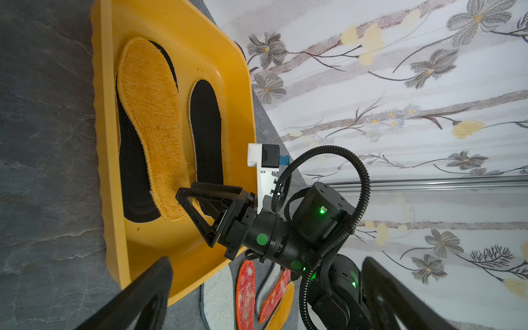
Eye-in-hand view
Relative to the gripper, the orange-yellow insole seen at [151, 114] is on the left.
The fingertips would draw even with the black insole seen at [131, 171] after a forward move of 13 cm.
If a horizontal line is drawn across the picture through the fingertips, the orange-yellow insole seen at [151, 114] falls above it.
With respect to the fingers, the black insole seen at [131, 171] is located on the left.
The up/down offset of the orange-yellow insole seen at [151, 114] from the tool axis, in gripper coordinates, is 3 cm up.
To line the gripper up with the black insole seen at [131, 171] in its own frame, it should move 17 cm left and 2 cm down.
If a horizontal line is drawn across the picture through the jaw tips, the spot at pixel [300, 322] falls below it.
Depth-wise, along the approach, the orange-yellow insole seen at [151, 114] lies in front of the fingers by 18 cm.
